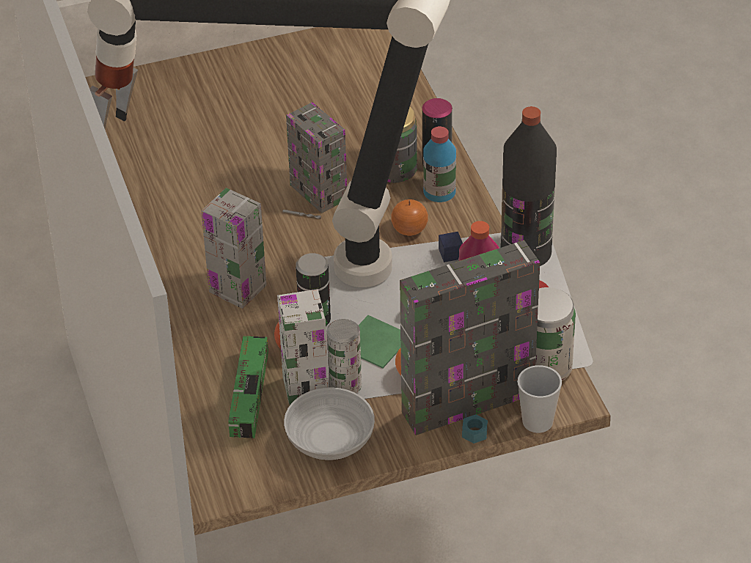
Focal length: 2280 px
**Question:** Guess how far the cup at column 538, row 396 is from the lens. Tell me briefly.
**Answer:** Somewhere near 3.55 meters.

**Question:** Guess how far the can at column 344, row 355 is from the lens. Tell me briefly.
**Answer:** Somewhere near 3.61 meters.

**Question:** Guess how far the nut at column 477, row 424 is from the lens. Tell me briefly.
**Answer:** Somewhere near 3.62 meters.

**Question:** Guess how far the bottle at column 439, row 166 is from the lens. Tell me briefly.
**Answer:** Somewhere near 3.95 meters.

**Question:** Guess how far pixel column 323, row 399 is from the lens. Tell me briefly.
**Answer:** Somewhere near 3.64 meters.

